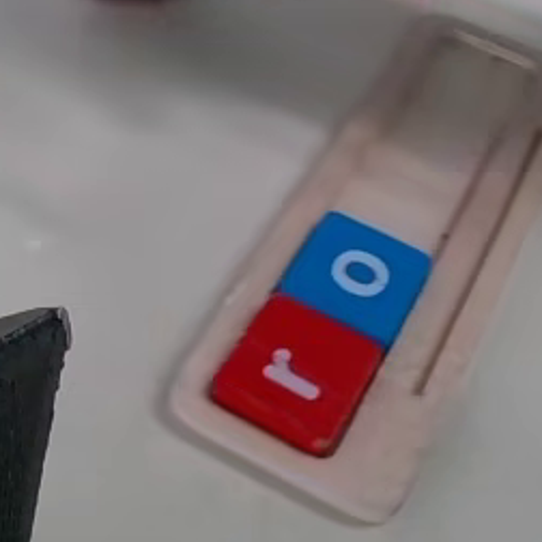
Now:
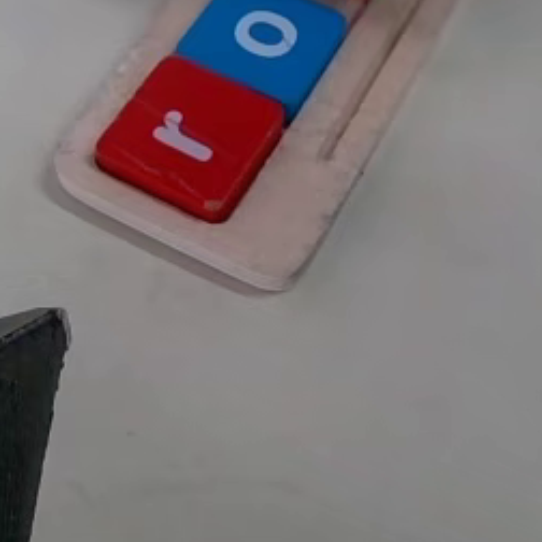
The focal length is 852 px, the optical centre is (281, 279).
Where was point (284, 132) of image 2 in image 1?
[380, 368]
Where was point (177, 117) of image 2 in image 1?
[285, 355]
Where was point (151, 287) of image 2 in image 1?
[263, 519]
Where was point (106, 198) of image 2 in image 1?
[220, 432]
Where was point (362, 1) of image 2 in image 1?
[442, 239]
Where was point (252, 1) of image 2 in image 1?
[347, 240]
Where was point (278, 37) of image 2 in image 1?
[371, 276]
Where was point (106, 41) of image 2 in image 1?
[211, 271]
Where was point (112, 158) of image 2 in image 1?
[228, 393]
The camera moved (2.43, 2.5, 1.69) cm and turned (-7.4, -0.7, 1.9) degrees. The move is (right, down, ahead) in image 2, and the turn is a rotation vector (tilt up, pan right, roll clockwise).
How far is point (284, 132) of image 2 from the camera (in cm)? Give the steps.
In image 1: (380, 368)
Lens distortion: small
Without the rotation = (380, 368) rotated by (7.4, 0.7, -1.9) degrees = (391, 254)
Parallax in y = 254 - 132 = 122 px
Pixels from centre = 254 - 279 = -25 px
Depth = (focal length * move down - pixels from centre * move ahead) / parallax = (852 * 2.5 - (-25) * 1.69) / 122 = (2130 - (-42.25)) / 122 = 2172.25 / 122 = 17.8 cm
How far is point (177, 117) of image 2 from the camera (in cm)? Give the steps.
In image 1: (285, 355)
Lens distortion: small
Without the rotation = (285, 355) rotated by (7.4, 0.7, -1.9) degrees = (296, 244)
Parallax in y = 244 - 117 = 127 px
Pixels from centre = 244 - 279 = -35 px
Depth = (focal length * move down - pixels from centre * move ahead) / parallax = (852 * 2.5 - (-35) * 1.69) / 127 = (2130 - (-59.15)) / 127 = 2189.15 / 127 = 17.2 cm
